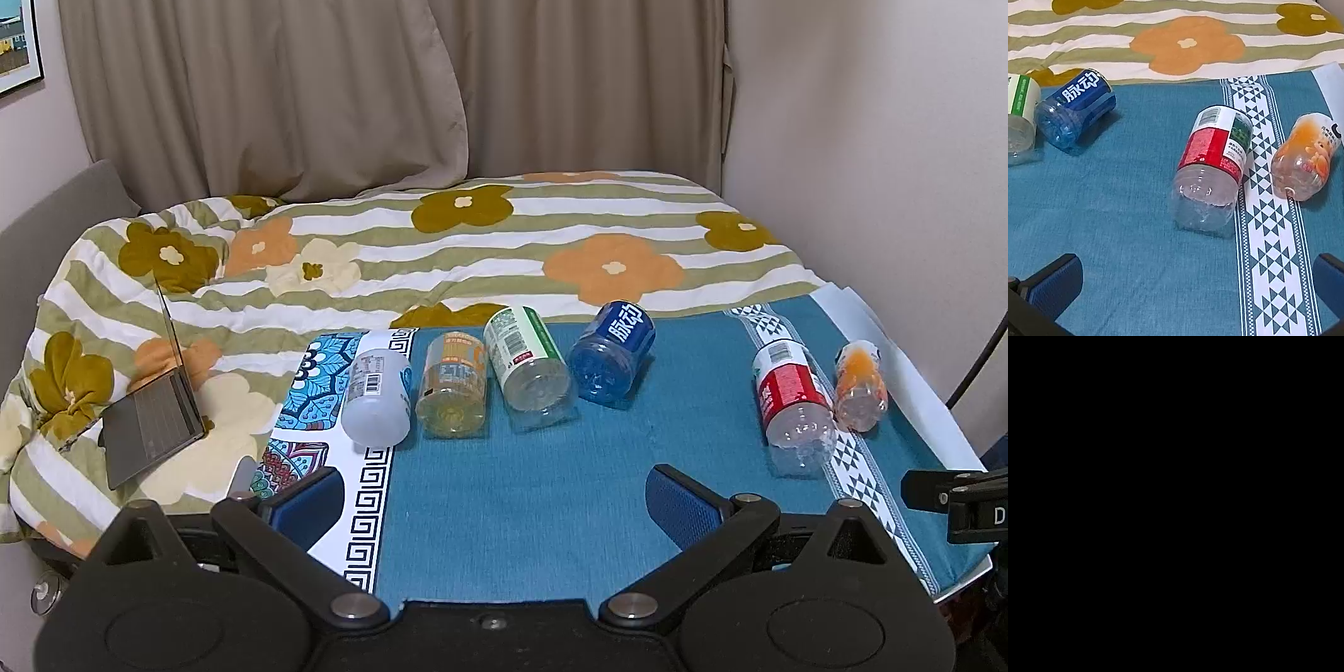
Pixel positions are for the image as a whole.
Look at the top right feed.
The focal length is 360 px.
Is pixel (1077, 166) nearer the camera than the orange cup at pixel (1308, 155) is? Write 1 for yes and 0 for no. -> 0
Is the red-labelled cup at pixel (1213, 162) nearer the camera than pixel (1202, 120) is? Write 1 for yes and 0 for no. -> 1
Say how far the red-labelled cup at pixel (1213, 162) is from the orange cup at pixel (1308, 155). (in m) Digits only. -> 0.093
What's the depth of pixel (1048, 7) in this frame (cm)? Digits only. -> 107.9
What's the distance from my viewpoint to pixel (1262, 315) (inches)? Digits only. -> 11.5
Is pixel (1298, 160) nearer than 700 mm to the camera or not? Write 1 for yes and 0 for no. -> 1
